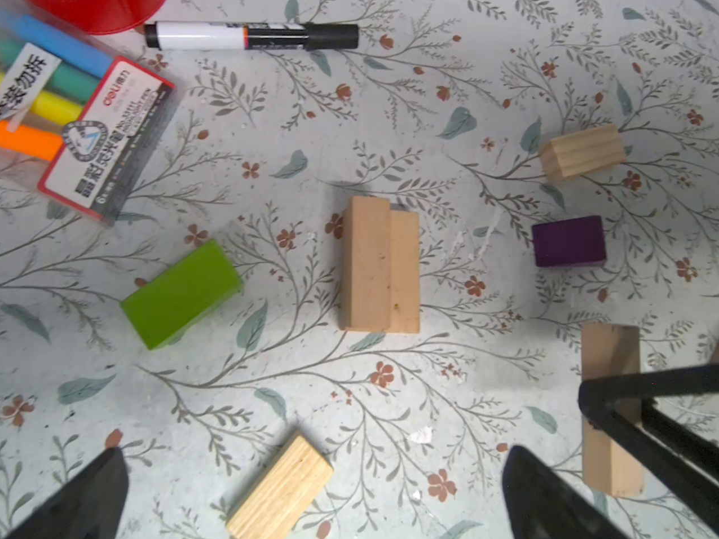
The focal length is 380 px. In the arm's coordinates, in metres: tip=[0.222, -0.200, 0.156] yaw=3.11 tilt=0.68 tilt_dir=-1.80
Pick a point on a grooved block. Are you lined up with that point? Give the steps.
Grooved block: at (278, 496)
Spot straight below the gripper: (273, 390)
Error right in the picture ≈ 0.003 m
Error up in the picture ≈ -0.052 m
Picture right, in the arm's axes = (cos(yaw), sin(yaw)) = (cos(3.11), sin(3.11)) = (-1.000, 0.032)
Picture up, in the arm's axes = (-sin(yaw), cos(yaw)) = (-0.032, -1.000)
Move = error right * picture right + error up * picture up = 0.003 * (-1.000, 0.032) + (-0.052) * (-0.032, -1.000) = (-0.001, 0.052) m
Target = tip + move = (0.222, -0.200) + (-0.001, 0.052) = (0.221, -0.148) m
Length of the move = sqrt((-0.001)^2 + 0.052^2) = 0.052 m
Lined up (within 0.02 m)? 0.052 >= 0.02, so no
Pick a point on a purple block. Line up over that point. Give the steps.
Purple block: at (569, 242)
Spot straight below the gripper: (273, 390)
Error right in the picture ≈ 0.204 m
Error up in the picture ≈ 0.090 m
Picture right, in the arm's axes = (cos(yaw), sin(yaw)) = (cos(3.11), sin(3.11)) = (-1.000, 0.032)
Picture up, in the arm's axes = (-sin(yaw), cos(yaw)) = (-0.032, -1.000)
Move = error right * picture right + error up * picture up = 0.204 * (-1.000, 0.032) + 0.090 * (-0.032, -1.000) = (-0.207, -0.083) m
Target = tip + move = (0.222, -0.200) + (-0.207, -0.083) = (0.015, -0.283) m
Length of the move = sqrt((-0.207)^2 + (-0.083)^2) = 0.223 m
Already lined up (within 0.02 m)? 0.223 >= 0.02, so no
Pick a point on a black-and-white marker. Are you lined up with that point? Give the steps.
Black-and-white marker: at (249, 36)
Spot straight below the gripper: (273, 390)
Error right in the picture ≈ -0.021 m
Error up in the picture ≈ 0.216 m
Picture right, in the arm's axes = (cos(yaw), sin(yaw)) = (cos(3.11), sin(3.11)) = (-1.000, 0.032)
Picture up, in the arm's axes = (-sin(yaw), cos(yaw)) = (-0.032, -1.000)
Move = error right * picture right + error up * picture up = -0.021 * (-1.000, 0.032) + 0.216 * (-0.032, -1.000) = (0.014, -0.217) m
Target = tip + move = (0.222, -0.200) + (0.014, -0.217) = (0.236, -0.417) m
Length of the move = sqrt(0.014^2 + (-0.217)^2) = 0.217 m
Lined up (within 0.02 m)? 0.217 >= 0.02, so no
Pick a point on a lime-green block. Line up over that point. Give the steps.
Lime-green block: at (182, 294)
Spot straight below the gripper: (273, 390)
Error right in the picture ≈ -0.053 m
Error up in the picture ≈ 0.053 m
Picture right, in the arm's axes = (cos(yaw), sin(yaw)) = (cos(3.11), sin(3.11)) = (-1.000, 0.032)
Picture up, in the arm's axes = (-sin(yaw), cos(yaw)) = (-0.032, -1.000)
Move = error right * picture right + error up * picture up = -0.053 * (-1.000, 0.032) + 0.053 * (-0.032, -1.000) = (0.051, -0.055) m
Target = tip + move = (0.222, -0.200) + (0.051, -0.055) = (0.273, -0.255) m
Length of the move = sqrt(0.051^2 + (-0.055)^2) = 0.075 m
Already lined up (within 0.02 m)? 0.075 >= 0.02, so no
